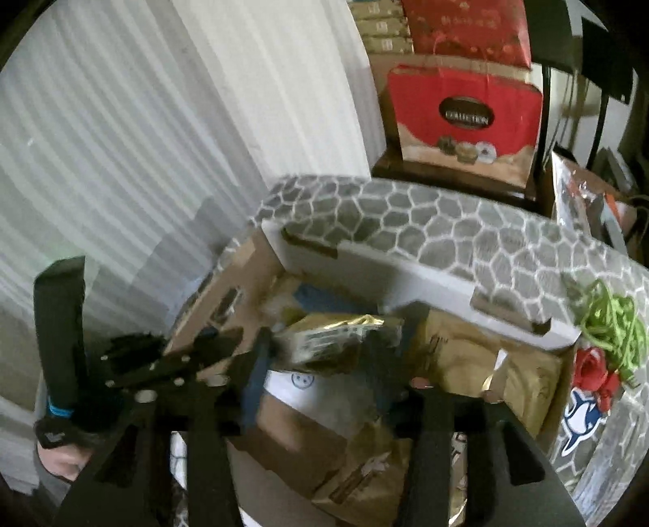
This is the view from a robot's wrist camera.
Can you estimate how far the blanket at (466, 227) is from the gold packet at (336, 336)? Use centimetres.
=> 17.8 centimeters
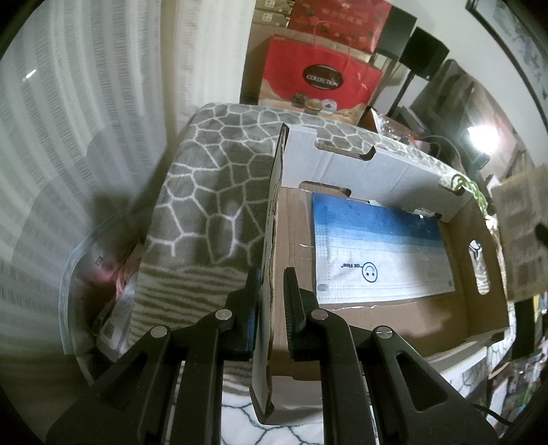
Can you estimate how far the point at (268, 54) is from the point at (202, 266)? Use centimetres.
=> 53.1 centimeters
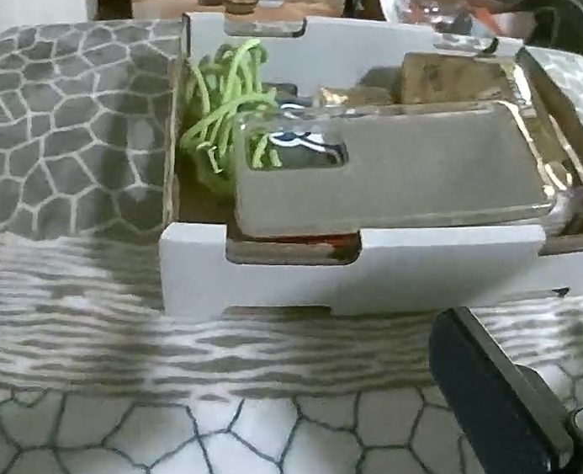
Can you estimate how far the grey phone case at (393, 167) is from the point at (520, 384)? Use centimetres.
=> 18.3 centimeters
